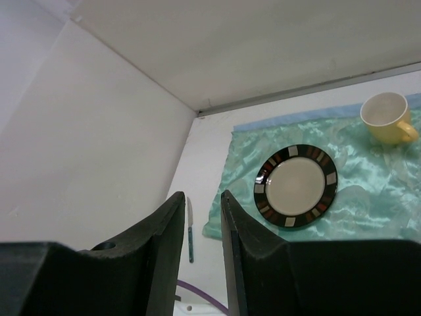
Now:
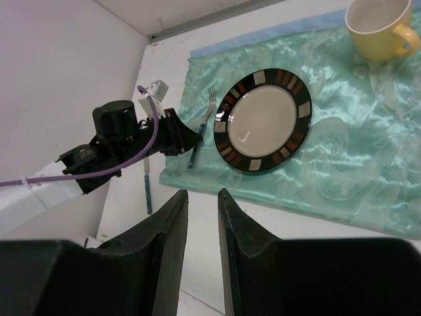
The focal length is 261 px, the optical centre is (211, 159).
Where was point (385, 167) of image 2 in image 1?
[402, 229]
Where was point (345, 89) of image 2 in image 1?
[364, 164]
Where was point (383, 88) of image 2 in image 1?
[395, 165]
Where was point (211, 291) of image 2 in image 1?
out of view
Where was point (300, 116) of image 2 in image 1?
[328, 183]
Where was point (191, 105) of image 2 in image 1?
[233, 169]
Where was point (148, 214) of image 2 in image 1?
[190, 263]
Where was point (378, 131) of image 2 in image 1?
[394, 199]
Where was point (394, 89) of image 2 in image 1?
[404, 166]
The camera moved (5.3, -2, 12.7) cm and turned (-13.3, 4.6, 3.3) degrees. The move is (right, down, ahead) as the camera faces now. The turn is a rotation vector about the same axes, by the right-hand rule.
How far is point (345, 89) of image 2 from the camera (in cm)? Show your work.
Match in image 1: (364, 164)
Lens distortion: small
Corrected for the turn = (364, 164) rotated by (13.3, -4.6, -3.3) degrees = (339, 95)
Shift in x = 339 - 345 = -6 px, too small to triangulate
Depth ≈ 45.3 cm
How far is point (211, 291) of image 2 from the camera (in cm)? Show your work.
Match in image 1: out of view, so can't triangulate
Depth ≈ 53.7 cm
